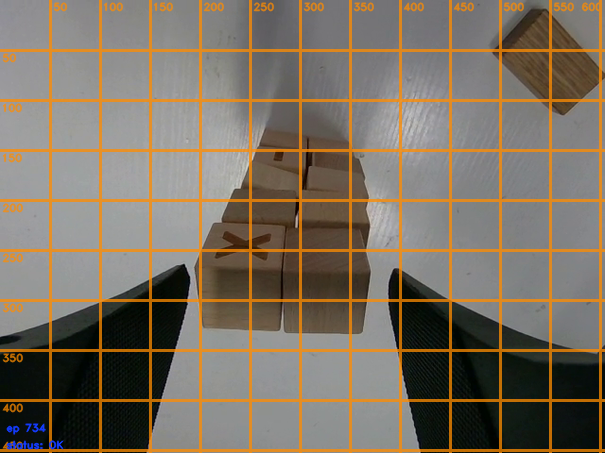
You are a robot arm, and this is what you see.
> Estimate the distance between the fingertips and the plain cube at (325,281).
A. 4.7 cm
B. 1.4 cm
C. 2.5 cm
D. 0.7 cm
C
